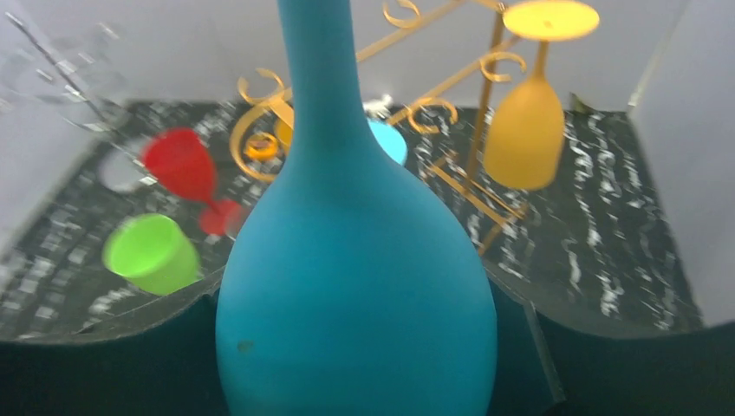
The estimated depth of the spot at <310, 256> from the camera is 7.8 centimetres.
Between the spot at <310, 256> and the spot at <28, 299>, the distance is 75.4 centimetres.
The direct distance between the spot at <93, 304> and the spot at <413, 308> works out to 67.5 centimetres.
Along the viewing axis, the spot at <28, 299> lies beyond the spot at <413, 308> by 51.5 centimetres.
